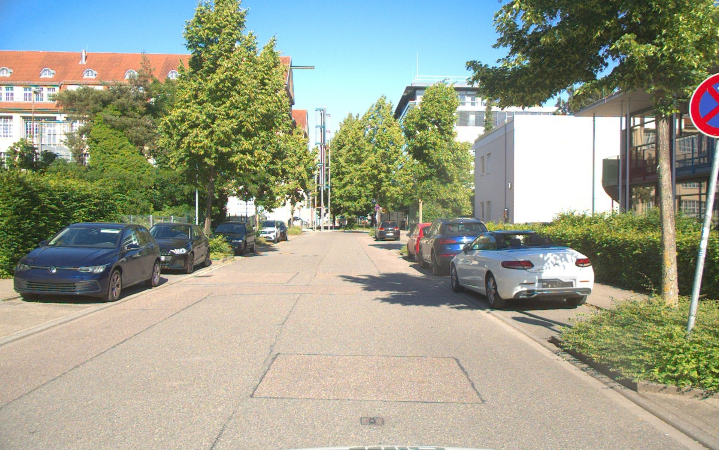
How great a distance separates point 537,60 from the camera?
288 inches

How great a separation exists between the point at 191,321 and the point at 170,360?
2.84m

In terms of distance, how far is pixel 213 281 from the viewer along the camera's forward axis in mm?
16261

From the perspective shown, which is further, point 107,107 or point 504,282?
point 107,107

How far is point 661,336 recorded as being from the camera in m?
5.90

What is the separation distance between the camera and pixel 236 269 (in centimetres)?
2009

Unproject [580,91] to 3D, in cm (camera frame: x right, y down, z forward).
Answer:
(265, -152, 746)

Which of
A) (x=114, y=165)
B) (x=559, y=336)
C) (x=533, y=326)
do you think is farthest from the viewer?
(x=114, y=165)

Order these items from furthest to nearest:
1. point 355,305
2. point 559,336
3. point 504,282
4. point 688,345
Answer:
point 355,305, point 504,282, point 559,336, point 688,345

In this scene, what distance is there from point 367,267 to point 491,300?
9906 mm

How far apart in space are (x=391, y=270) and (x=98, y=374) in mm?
14529

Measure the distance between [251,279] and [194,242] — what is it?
9.69 ft

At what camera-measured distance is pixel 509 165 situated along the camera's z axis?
4252cm

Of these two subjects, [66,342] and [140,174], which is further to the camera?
[140,174]

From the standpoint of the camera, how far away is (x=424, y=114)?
2863cm

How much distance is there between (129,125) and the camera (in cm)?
3554

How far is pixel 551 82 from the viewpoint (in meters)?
7.85

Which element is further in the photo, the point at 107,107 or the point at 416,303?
the point at 107,107

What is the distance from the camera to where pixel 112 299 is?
38.6ft

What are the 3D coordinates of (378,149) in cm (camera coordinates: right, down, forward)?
(133, -691, 6122)

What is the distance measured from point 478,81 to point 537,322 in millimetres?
4073

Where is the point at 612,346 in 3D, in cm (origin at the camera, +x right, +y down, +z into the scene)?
(266, 128, 651)

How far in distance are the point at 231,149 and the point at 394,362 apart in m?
16.2
